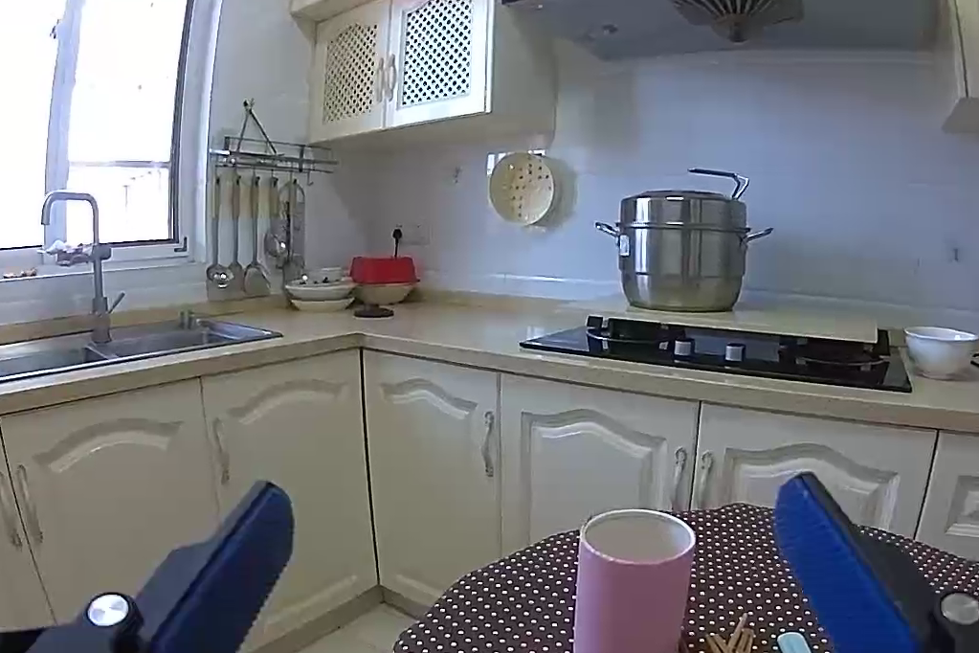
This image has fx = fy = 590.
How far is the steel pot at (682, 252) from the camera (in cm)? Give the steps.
Real span ~ 28.1 cm
Opposite edges: (621, 276), (748, 225)
Span in the image = sqrt((748 - 621)**2 + (276 - 225)**2) = 137 px
Distance from the camera = focal length * real span / span in the image = 590 * 28.1 / 137 = 121.0 cm
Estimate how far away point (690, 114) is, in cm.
140.6
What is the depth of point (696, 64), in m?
1.376
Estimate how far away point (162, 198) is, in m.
1.462
